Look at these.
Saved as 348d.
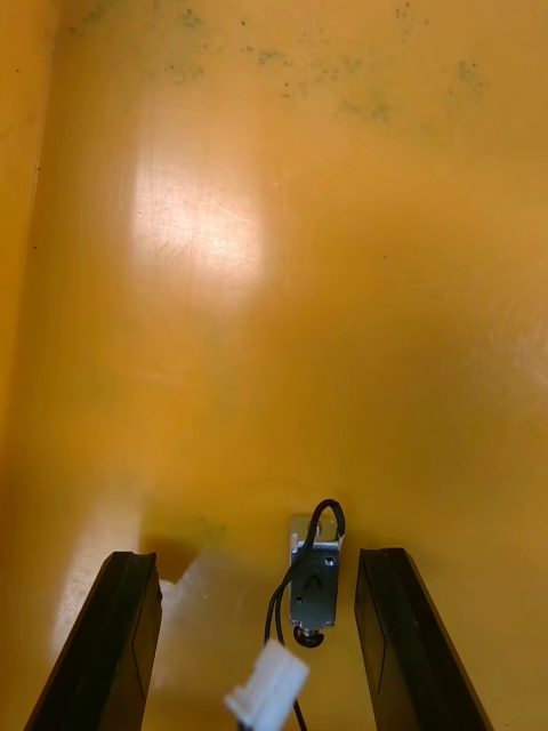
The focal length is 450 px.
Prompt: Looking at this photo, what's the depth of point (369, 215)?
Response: 94 millimeters from the camera.

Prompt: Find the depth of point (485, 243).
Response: Point (485, 243) sits about 94 millimeters away.

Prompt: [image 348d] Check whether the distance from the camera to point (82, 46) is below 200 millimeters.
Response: Yes

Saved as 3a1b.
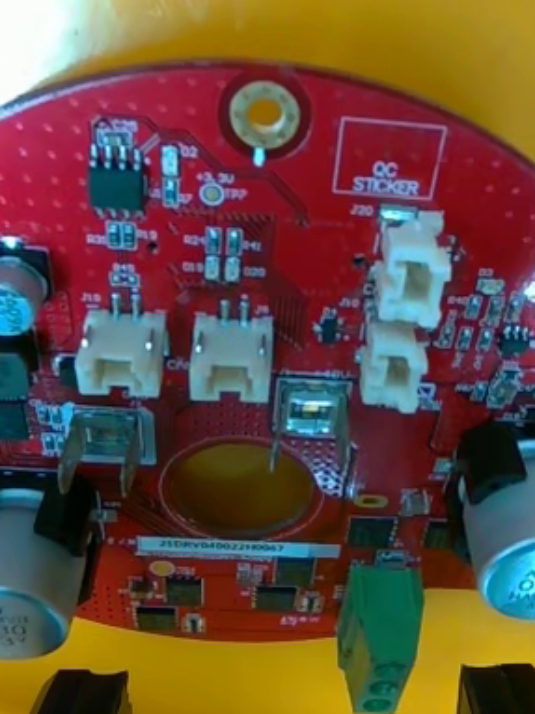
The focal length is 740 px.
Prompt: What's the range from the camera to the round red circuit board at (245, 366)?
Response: It's roughly 73 millimeters from the lens.

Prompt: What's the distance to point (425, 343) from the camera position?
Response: Approximately 77 millimeters.

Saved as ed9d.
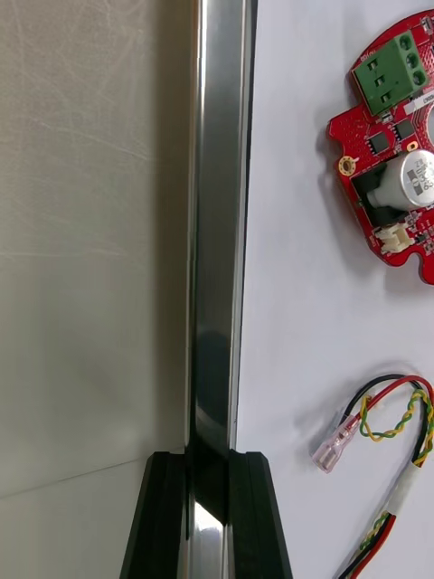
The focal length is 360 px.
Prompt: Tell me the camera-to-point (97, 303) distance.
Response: Looks like 103 millimeters.

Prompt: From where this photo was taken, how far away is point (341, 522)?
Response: Looks like 156 millimeters.

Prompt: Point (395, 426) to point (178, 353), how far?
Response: roughly 106 millimeters

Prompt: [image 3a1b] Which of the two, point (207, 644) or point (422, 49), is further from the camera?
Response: That's point (207, 644).

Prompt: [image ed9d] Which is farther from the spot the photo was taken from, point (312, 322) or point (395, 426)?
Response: The farther one is point (395, 426).

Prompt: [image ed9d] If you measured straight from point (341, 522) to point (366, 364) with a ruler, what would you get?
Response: About 75 millimeters.

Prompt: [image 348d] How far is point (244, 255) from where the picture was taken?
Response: 97 millimeters, roughly.

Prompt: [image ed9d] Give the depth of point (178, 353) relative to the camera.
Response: 114 millimeters or so.

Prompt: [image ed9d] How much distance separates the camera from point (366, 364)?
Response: The camera is 141 millimeters from point (366, 364).

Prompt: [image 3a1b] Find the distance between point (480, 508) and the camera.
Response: The camera is 83 millimeters from point (480, 508).

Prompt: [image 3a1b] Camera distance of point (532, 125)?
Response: I'd estimate 79 millimeters.

